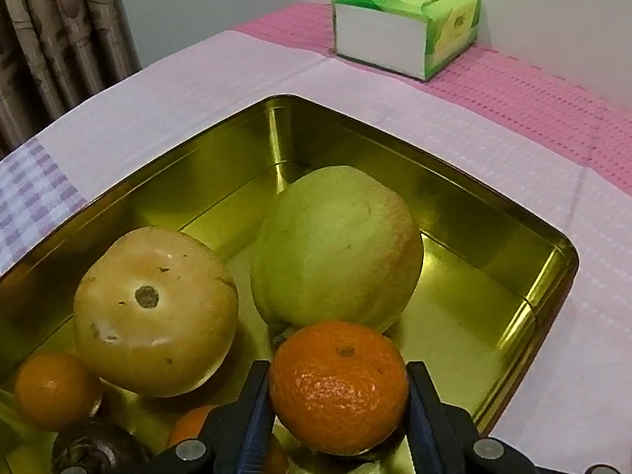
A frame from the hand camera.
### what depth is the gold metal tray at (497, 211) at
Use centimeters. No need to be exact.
It's about 16 centimeters away.

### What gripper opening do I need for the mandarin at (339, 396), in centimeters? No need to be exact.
Best guess: 4 centimeters.

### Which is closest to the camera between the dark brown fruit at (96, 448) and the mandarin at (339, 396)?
The mandarin.

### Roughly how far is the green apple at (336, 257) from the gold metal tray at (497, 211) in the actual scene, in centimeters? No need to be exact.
My estimate is 8 centimeters.

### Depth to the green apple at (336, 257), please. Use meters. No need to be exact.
Looks like 0.13 meters.

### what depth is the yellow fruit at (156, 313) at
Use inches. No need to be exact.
5 inches or so.

